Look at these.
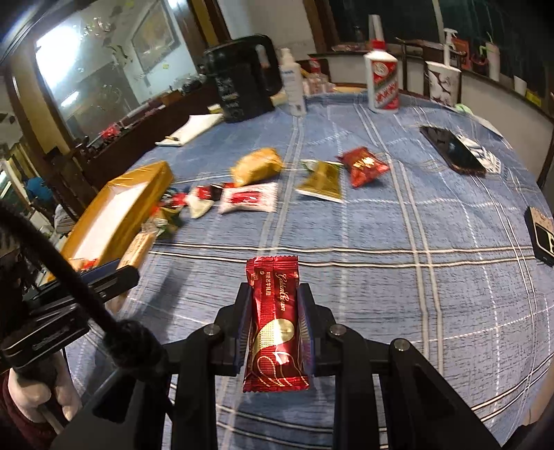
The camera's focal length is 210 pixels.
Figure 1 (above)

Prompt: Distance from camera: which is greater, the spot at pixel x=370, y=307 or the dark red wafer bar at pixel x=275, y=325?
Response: the spot at pixel x=370, y=307

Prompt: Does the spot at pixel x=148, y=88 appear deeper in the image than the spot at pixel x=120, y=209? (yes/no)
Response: yes

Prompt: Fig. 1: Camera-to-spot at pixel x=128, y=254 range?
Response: 6.5 inches

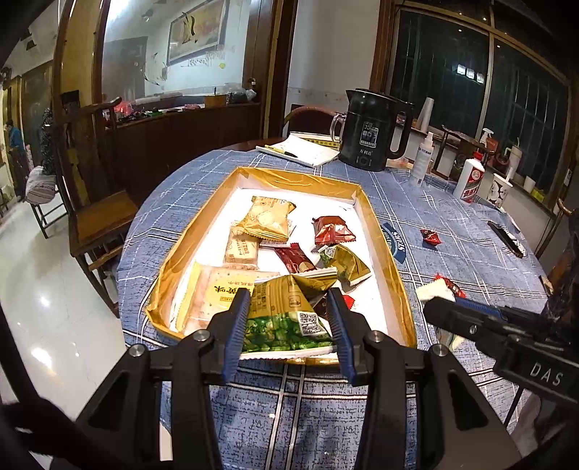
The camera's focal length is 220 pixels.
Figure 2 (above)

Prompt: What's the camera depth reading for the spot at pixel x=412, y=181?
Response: 22.1 inches

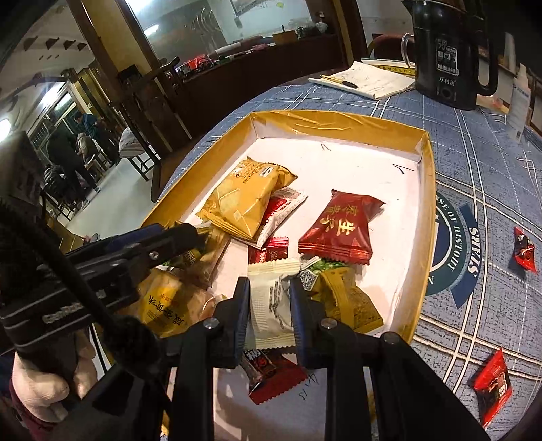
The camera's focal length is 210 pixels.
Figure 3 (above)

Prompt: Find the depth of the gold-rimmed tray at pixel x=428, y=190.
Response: 5.1 inches

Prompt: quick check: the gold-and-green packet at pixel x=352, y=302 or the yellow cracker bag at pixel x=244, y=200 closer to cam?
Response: the gold-and-green packet

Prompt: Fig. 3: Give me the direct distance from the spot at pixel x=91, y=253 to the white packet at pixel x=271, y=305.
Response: 5.6 inches

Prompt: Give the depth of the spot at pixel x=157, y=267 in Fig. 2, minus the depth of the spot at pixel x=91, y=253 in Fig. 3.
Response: 4.5 inches

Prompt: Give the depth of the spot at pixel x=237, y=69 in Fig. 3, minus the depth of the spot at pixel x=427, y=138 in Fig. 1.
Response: 25.5 inches

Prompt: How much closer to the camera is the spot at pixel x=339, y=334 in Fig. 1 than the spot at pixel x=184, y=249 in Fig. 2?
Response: 5.7 inches

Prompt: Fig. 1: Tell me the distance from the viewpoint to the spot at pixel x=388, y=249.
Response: 7.1 inches

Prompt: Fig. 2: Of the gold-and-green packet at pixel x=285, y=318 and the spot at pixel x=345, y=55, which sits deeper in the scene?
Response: the spot at pixel x=345, y=55

